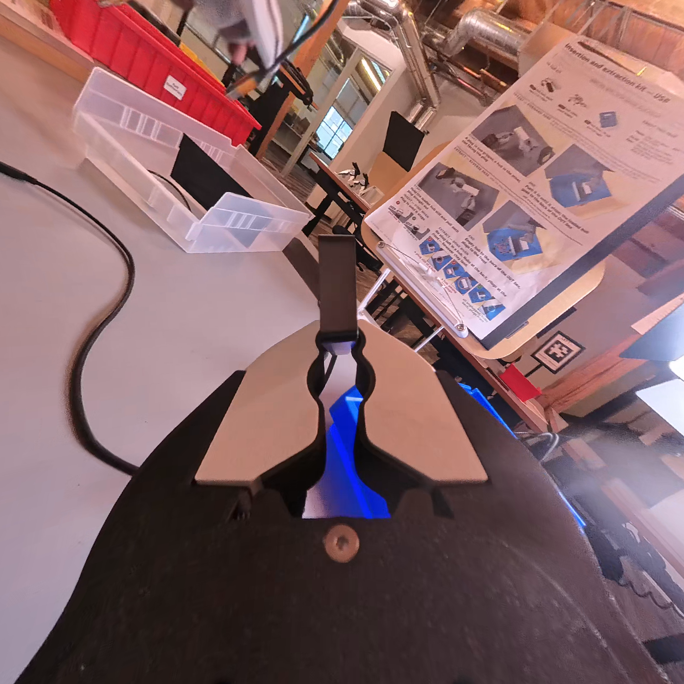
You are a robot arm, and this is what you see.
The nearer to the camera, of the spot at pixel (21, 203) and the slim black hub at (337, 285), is the slim black hub at (337, 285).
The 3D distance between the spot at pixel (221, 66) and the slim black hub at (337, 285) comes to 642 centimetres.
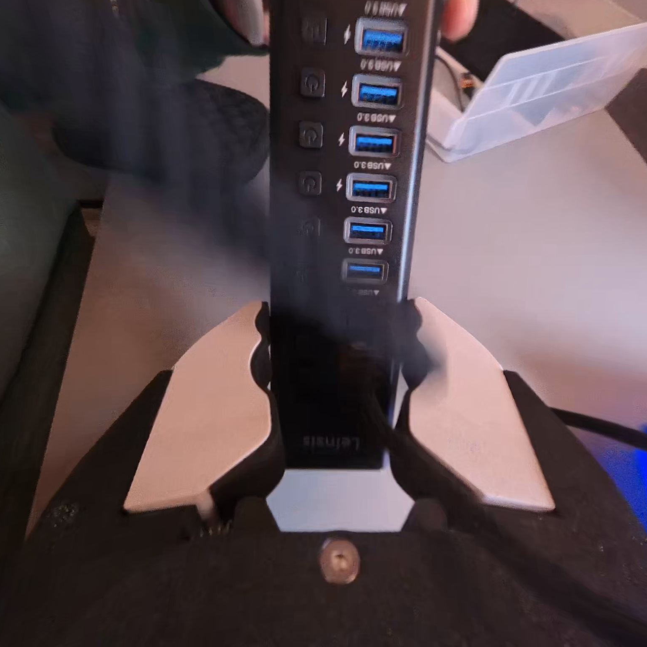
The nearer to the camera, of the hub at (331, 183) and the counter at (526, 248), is the hub.
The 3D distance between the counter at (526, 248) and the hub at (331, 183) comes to 26 centimetres.
